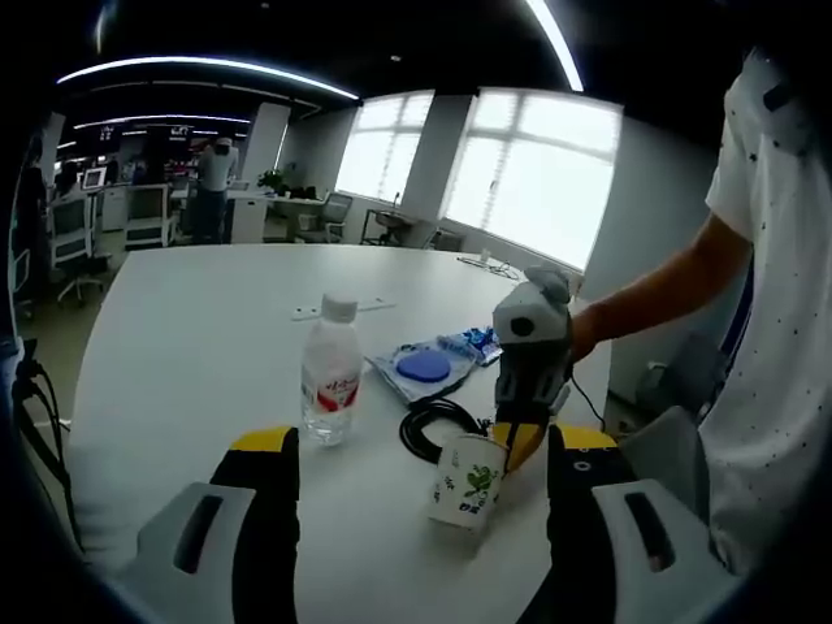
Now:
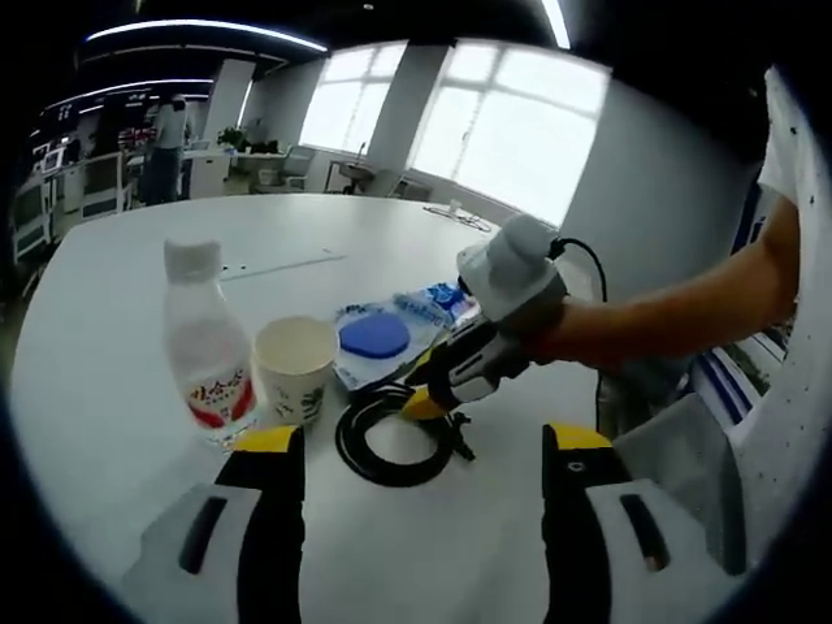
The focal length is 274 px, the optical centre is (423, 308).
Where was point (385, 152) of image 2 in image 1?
[419, 202]
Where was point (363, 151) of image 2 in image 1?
[397, 200]
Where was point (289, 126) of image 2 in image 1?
[325, 172]
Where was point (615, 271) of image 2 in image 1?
hidden
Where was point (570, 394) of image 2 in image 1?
[577, 414]
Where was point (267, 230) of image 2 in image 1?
[325, 279]
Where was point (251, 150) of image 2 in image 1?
[291, 194]
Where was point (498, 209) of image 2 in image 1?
[526, 256]
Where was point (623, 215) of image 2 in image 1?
[643, 253]
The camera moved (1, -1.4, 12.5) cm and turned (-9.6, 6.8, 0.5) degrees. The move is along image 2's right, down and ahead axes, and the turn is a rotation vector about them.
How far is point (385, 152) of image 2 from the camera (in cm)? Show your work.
Match in image 1: (419, 202)
Lens distortion: too large to triangulate
Depth by eye ≈ 282.8 cm
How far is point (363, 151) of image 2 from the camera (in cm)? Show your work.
Match in image 1: (397, 200)
Lens distortion: too large to triangulate
Depth by eye ≈ 299.2 cm
